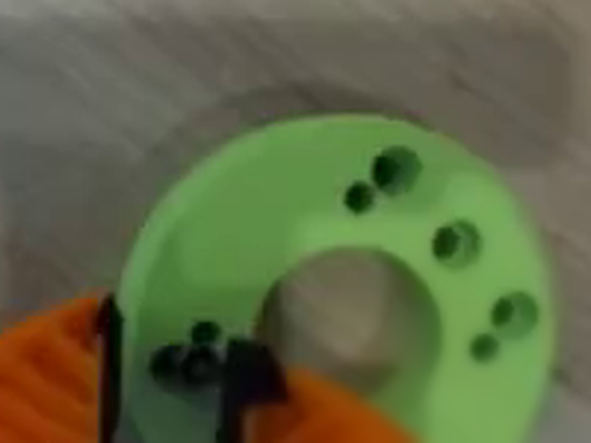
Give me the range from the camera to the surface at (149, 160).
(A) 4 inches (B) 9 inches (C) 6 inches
(B)
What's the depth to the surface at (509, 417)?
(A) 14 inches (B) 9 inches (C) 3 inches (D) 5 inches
(B)
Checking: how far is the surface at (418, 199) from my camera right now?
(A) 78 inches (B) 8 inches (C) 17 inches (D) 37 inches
(B)
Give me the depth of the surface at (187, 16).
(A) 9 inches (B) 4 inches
(A)
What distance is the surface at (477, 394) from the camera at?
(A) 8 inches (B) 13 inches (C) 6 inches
(A)
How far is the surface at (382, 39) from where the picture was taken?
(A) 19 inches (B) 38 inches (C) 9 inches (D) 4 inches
(C)
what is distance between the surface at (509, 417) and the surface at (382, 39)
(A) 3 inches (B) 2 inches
(A)
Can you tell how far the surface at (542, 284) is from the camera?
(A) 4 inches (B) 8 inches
(B)
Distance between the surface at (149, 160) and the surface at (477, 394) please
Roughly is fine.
3 inches
